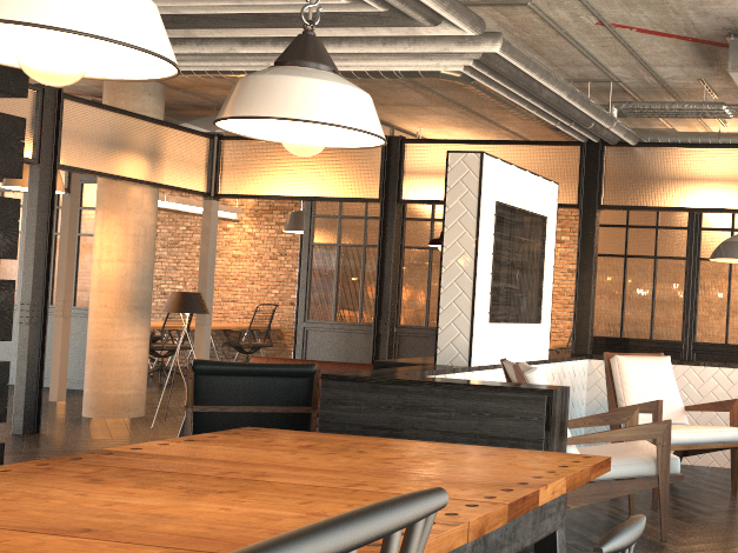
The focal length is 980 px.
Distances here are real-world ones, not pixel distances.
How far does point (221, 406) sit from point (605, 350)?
4521mm

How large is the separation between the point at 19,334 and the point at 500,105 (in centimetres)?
418

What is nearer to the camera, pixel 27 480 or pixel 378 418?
pixel 27 480

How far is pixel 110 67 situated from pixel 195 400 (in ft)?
15.1

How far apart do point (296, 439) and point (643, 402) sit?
387 centimetres

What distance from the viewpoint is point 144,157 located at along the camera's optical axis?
32.6 ft

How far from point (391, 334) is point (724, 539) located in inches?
200

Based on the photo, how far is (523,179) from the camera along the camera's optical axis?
21.4 feet

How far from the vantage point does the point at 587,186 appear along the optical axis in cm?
876

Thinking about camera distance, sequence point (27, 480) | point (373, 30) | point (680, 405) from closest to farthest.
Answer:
1. point (27, 480)
2. point (373, 30)
3. point (680, 405)

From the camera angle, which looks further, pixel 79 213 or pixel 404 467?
pixel 79 213

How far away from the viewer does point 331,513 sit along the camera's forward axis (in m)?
1.95

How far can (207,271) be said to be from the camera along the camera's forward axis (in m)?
10.6

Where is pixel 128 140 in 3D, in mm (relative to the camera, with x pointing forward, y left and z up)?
(9780, 1975, 1184)

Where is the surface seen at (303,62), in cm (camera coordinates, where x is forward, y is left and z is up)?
(231, 13, 46)

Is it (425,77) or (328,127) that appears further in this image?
(425,77)

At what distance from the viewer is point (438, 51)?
240 inches

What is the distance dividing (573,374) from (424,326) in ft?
10.6

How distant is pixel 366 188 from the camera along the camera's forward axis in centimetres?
987

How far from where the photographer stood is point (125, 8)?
1.70 meters

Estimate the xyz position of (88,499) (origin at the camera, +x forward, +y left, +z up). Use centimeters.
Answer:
(212, 50, -42)

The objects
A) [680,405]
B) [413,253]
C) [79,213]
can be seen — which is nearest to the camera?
[680,405]

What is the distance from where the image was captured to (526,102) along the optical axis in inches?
295
